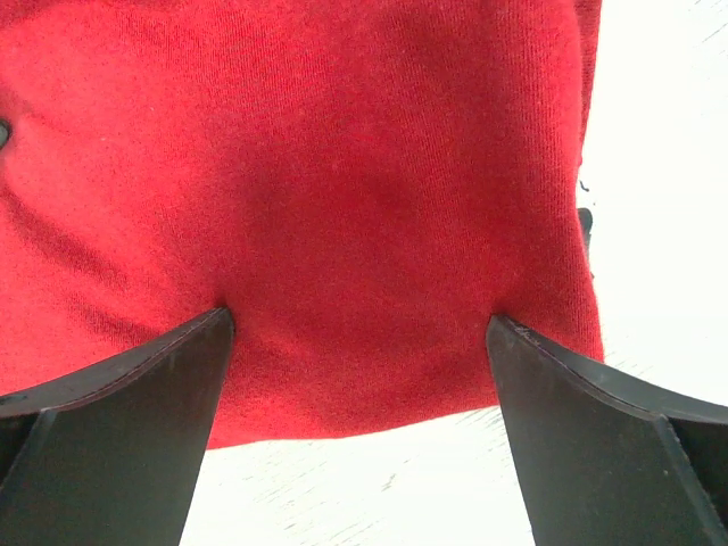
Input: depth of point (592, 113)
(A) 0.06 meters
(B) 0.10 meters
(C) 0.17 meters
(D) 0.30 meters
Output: C
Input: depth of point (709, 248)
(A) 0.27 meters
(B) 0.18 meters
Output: B
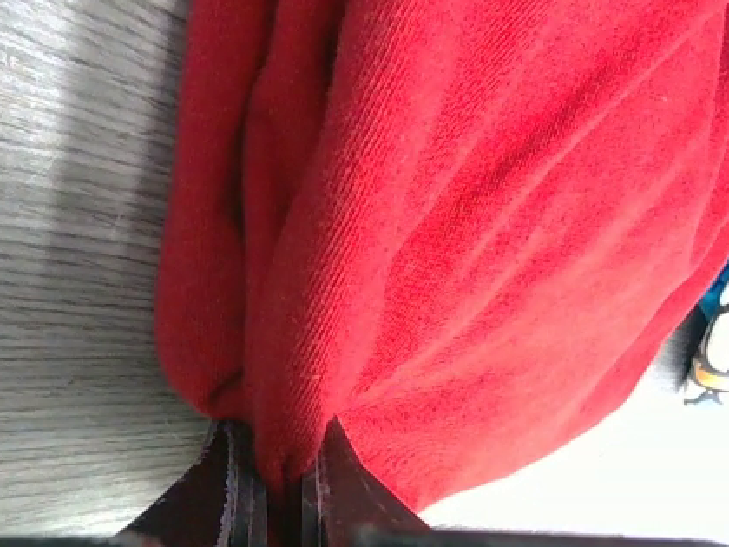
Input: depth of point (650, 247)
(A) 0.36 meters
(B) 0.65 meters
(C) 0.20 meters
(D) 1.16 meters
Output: C
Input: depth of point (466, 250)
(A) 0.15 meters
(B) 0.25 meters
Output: A
